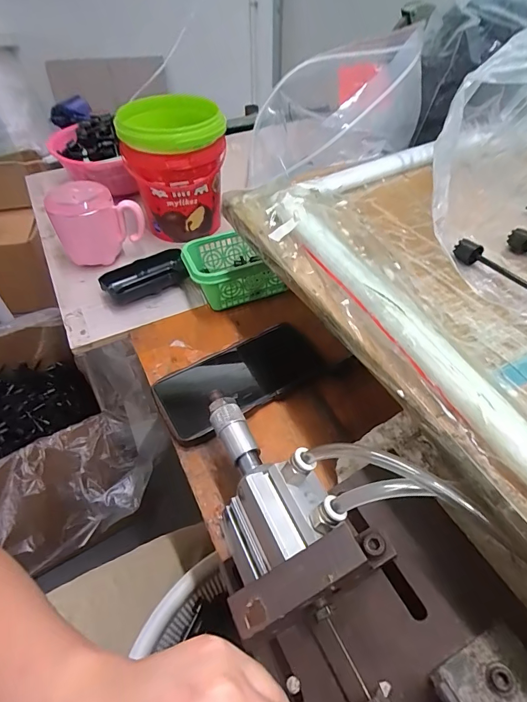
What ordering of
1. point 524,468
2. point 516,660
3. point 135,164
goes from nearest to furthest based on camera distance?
point 524,468
point 516,660
point 135,164

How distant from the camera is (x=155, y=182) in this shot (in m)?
0.496

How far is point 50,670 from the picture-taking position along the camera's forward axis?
17.7cm

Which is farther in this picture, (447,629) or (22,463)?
(22,463)

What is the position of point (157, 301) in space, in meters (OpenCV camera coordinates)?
(-0.132, -0.061, 0.484)

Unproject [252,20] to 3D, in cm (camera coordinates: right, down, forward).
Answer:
(-4.0, -116.4, 138.6)

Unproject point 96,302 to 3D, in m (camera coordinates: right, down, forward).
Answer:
(-0.207, -0.060, 0.482)

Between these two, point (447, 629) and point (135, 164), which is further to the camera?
point (135, 164)

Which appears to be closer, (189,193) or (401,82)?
(401,82)

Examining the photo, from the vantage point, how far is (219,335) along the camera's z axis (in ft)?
1.447

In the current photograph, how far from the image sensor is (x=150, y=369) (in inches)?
16.26

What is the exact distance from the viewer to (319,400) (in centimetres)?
38.7

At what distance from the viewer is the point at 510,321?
0.259 m

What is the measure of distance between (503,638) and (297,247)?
10.93 inches

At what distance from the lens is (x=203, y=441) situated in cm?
35.3

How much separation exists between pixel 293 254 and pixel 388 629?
260mm

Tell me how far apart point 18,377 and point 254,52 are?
4.907 feet

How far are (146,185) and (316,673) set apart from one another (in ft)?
1.737

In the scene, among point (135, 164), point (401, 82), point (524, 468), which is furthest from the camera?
point (135, 164)

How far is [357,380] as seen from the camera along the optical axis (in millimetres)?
387

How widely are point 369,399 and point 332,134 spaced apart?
11.13 inches

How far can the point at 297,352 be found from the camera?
0.467 metres

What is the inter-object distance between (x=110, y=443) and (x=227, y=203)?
1.597 feet
